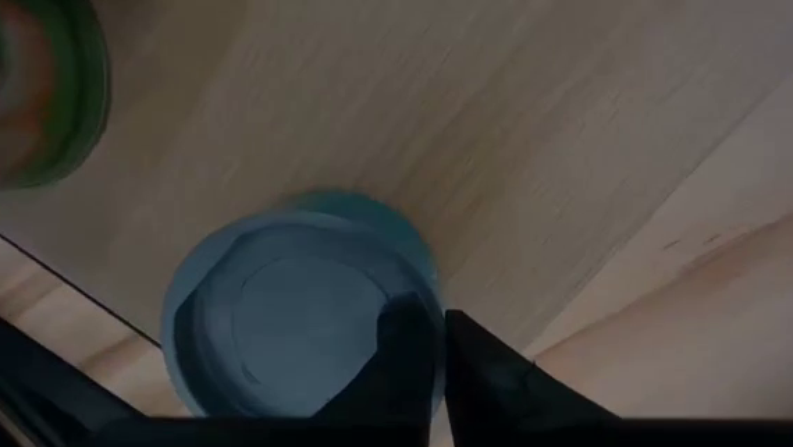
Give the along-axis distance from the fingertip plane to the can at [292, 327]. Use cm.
Approx. 0.7 cm.
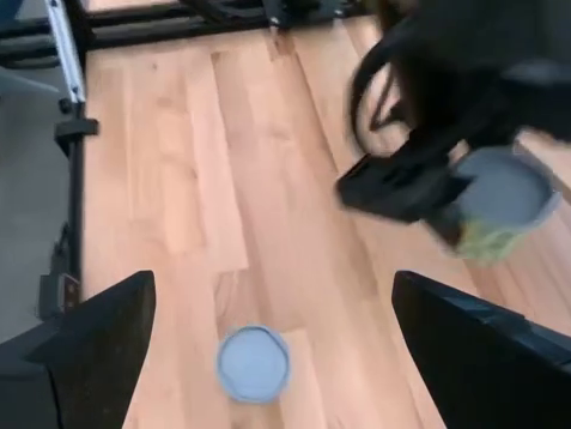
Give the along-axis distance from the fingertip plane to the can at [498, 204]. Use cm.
Approx. 14.4 cm.
